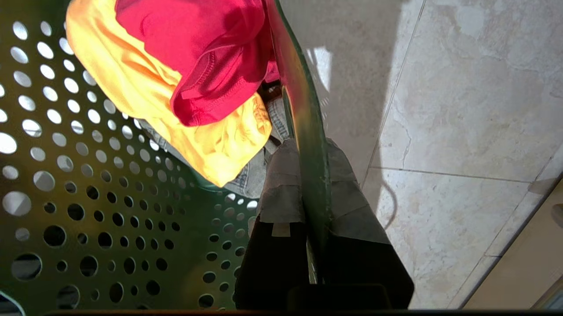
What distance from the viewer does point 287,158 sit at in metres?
0.115

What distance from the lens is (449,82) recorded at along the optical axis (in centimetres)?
44.7

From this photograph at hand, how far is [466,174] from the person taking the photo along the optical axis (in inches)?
21.12

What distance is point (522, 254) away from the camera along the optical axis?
0.601 metres

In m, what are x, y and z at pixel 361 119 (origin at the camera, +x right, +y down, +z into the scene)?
(0.129, -0.069, 0.470)

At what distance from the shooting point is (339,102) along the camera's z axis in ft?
1.483

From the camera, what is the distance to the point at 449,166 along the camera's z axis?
0.525 meters

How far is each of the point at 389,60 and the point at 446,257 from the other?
48.5 centimetres

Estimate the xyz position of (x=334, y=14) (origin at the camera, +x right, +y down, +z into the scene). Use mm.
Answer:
(68, -199, 382)

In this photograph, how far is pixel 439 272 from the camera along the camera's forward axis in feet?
2.198

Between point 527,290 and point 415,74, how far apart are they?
1.710ft

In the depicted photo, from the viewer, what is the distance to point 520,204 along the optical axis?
58.0cm

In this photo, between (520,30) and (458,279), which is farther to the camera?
(458,279)

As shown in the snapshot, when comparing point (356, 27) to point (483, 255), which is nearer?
point (356, 27)

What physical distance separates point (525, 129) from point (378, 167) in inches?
10.42

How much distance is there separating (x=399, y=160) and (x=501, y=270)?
15.92 inches

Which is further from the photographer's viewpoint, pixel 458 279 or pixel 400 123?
pixel 458 279
